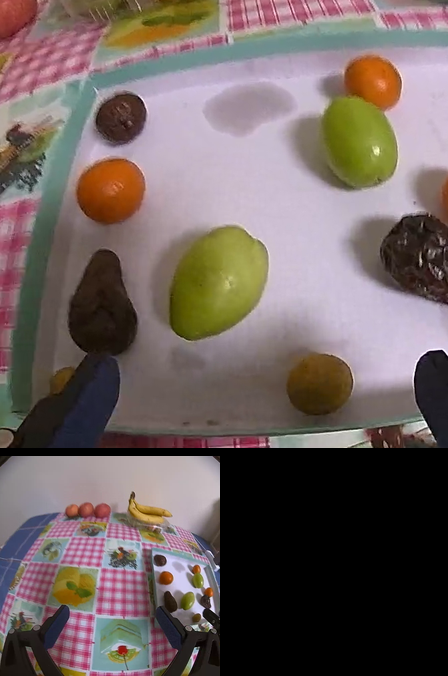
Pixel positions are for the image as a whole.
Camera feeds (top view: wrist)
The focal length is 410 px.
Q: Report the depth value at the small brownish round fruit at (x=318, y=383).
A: around 15.5 cm
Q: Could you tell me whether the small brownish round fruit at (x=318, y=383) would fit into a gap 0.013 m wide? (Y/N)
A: N
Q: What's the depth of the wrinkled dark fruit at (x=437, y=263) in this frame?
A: around 16.0 cm
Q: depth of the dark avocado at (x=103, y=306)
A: around 17.5 cm
